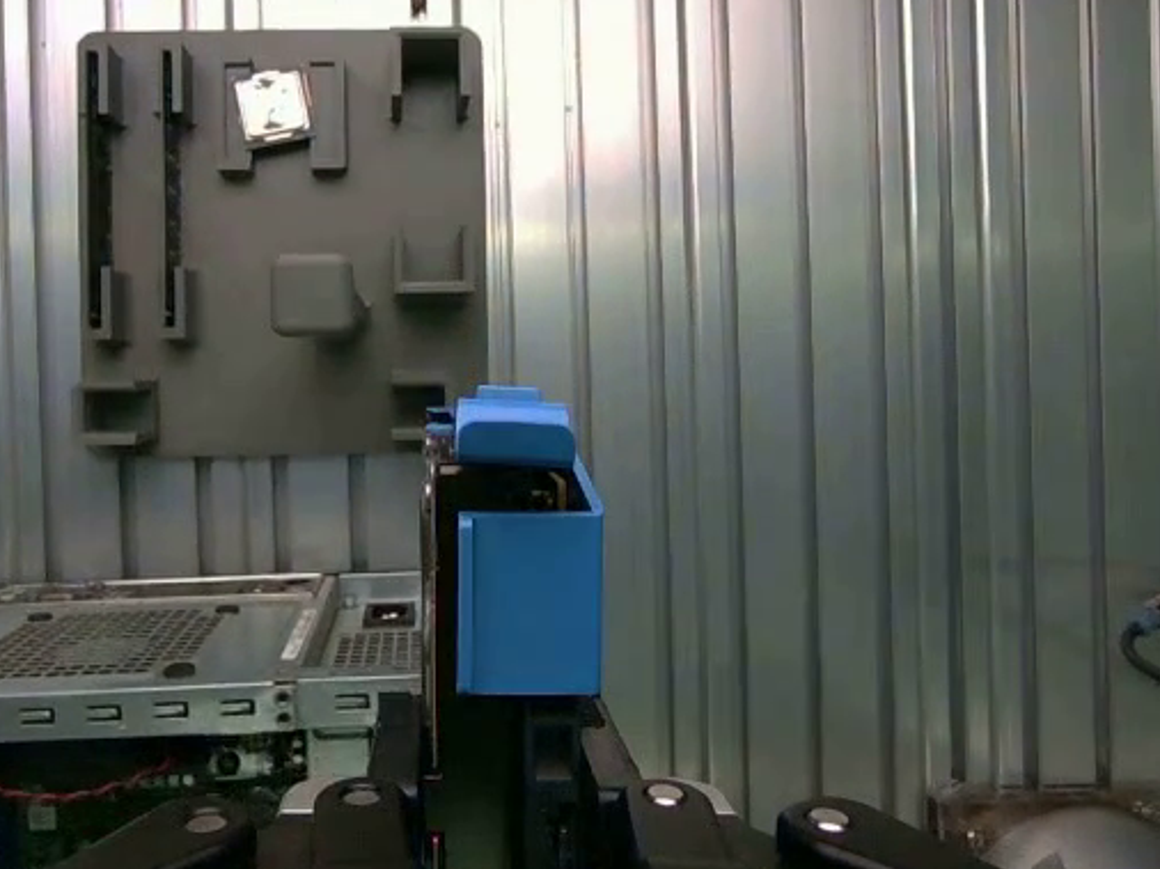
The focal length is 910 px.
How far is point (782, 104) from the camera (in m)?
0.482
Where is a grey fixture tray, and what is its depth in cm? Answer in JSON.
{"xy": [285, 292], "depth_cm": 32.7}
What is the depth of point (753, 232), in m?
0.481
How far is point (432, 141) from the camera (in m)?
0.467
